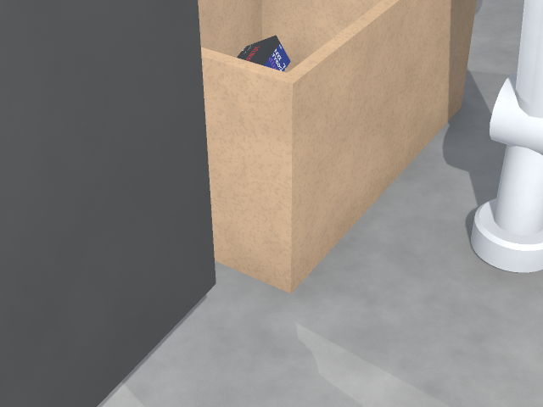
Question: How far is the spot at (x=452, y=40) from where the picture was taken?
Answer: approx. 0.940 m

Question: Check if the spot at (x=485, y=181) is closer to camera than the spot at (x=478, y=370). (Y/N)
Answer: N

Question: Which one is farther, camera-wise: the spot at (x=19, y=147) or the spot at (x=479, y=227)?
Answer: the spot at (x=479, y=227)

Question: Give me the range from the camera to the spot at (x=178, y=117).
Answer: approx. 0.480 m

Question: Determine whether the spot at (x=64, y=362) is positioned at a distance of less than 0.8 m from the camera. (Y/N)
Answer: Y

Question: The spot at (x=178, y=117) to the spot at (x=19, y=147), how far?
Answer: approx. 0.121 m

